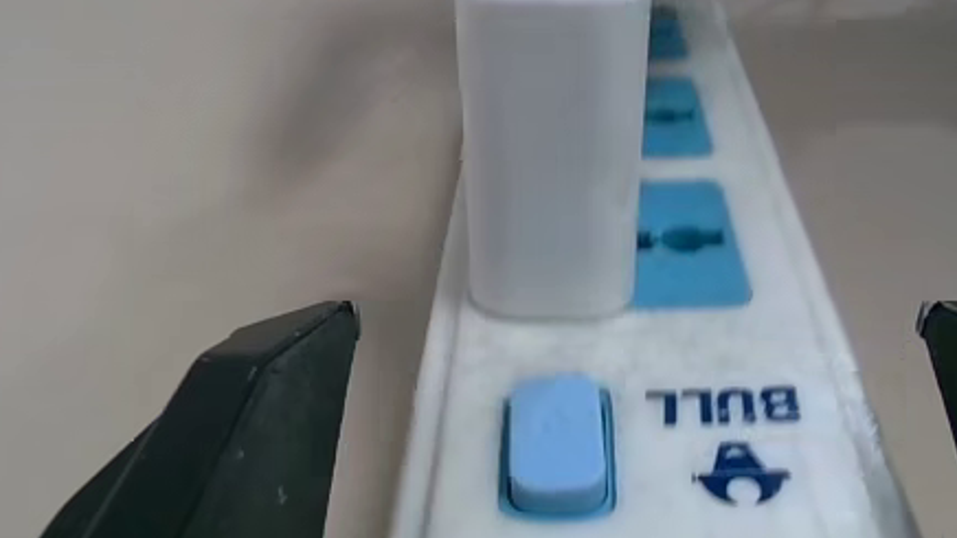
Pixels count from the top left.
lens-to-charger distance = 0.110 metres
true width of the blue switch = 0.013 metres
